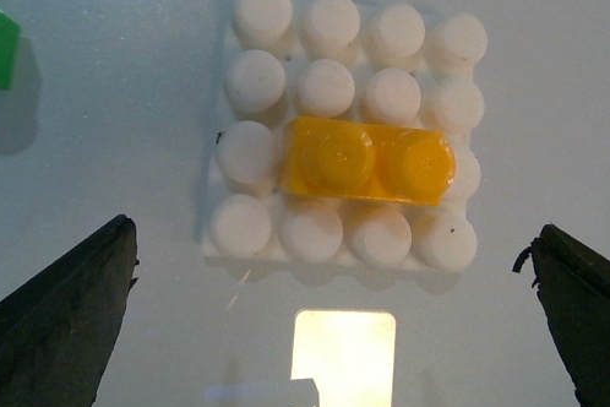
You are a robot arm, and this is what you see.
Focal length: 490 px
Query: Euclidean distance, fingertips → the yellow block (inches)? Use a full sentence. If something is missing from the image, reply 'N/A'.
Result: The Euclidean distance from the gripper fingertips to the yellow block is 3.4 inches.
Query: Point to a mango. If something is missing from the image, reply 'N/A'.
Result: N/A
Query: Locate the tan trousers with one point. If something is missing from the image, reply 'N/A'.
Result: N/A
